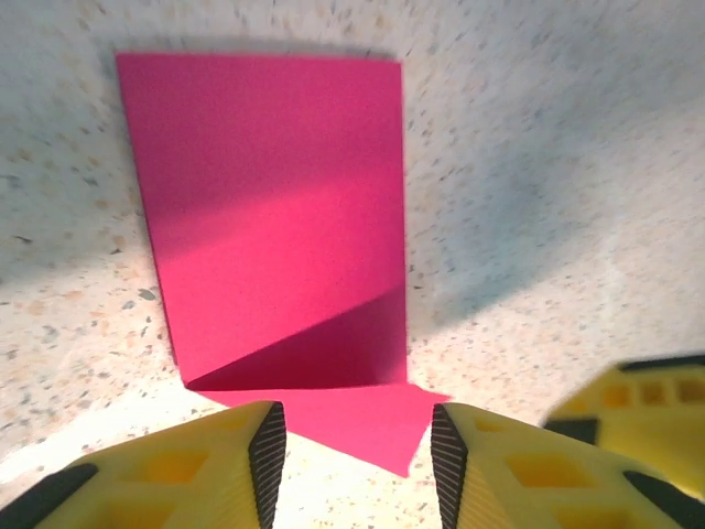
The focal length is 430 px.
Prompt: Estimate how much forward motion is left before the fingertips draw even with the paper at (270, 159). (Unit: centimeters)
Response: 7.4

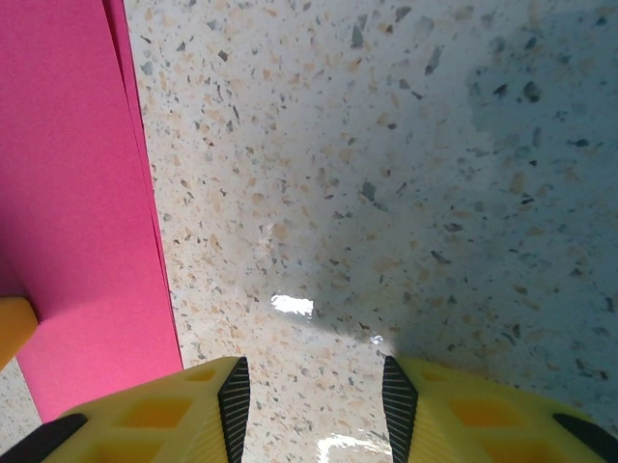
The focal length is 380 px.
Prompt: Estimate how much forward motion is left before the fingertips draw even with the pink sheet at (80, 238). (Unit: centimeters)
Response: 5.9

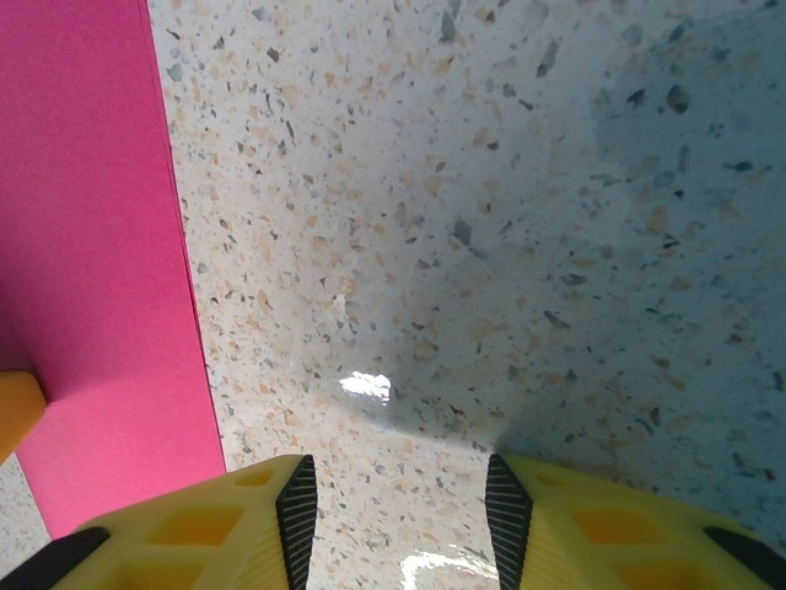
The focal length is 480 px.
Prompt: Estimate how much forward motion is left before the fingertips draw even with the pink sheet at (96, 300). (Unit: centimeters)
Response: 6.0

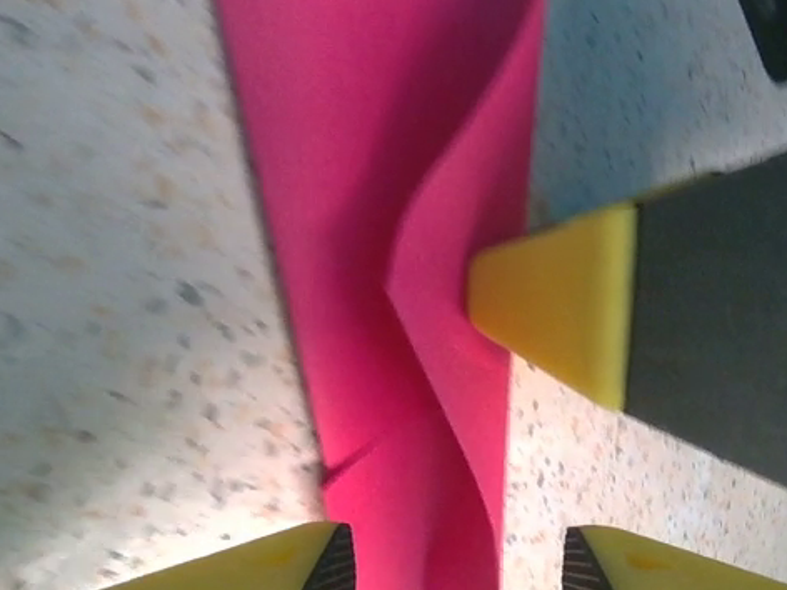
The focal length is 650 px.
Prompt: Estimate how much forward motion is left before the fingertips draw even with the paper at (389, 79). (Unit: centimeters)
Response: 7.6

